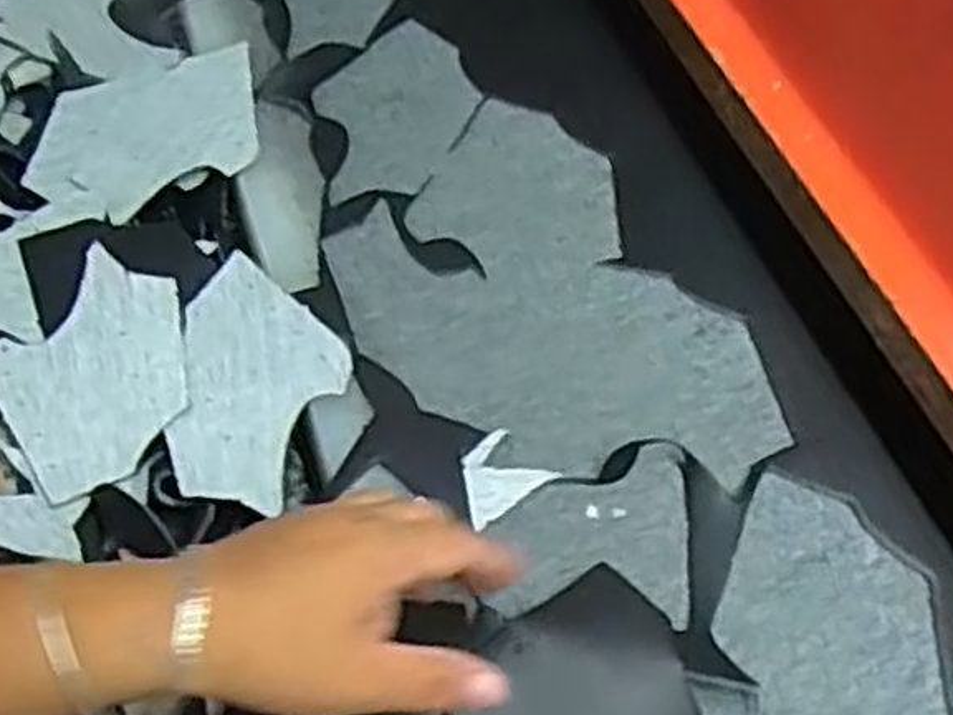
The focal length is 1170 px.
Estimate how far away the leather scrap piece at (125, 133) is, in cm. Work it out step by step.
Opposite edges: (21, 180), (255, 114)
Real span ≈ 14.0 cm
Span in pixels = √((255 - 21)² + (180 - 114)²) = 243 px
Distance from the camera = focal length · real span / span in pixels = 1170 · 14.0 / 243 = 67.4 cm
